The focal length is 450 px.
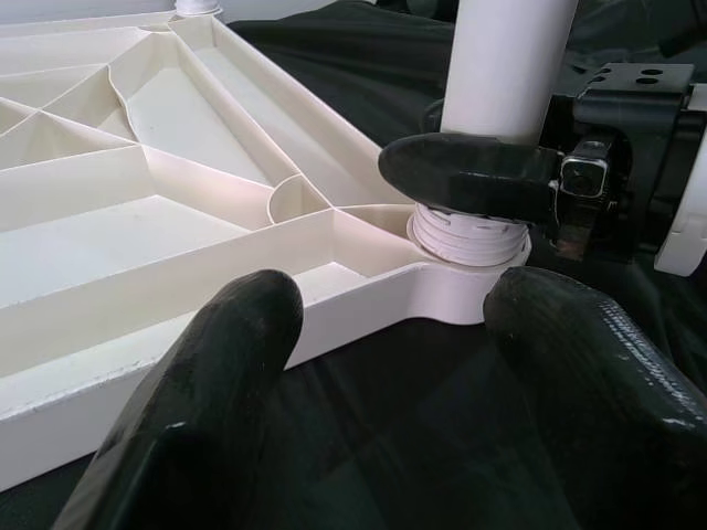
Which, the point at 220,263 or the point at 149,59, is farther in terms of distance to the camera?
the point at 149,59

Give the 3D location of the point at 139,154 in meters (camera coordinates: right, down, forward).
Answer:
(-0.072, -0.037, 0.149)

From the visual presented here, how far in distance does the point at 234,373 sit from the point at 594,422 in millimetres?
50

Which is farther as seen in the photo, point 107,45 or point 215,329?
point 107,45

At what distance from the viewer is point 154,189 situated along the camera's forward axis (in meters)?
0.159

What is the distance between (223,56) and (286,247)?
19.7 centimetres

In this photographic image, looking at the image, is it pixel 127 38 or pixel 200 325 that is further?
pixel 127 38

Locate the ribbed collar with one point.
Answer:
(471, 237)

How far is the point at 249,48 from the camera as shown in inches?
9.24

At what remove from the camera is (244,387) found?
63mm

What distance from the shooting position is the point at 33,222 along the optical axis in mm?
143

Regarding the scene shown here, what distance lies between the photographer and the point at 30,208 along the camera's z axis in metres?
0.141

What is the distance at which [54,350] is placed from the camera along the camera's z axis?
0.105 metres

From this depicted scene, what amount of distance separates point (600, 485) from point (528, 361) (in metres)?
0.022

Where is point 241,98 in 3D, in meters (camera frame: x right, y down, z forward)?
(-0.058, -0.083, 0.225)

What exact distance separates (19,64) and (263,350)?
23.4 centimetres

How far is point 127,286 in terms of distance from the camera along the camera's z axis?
0.104m

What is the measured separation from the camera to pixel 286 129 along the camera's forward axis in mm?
199
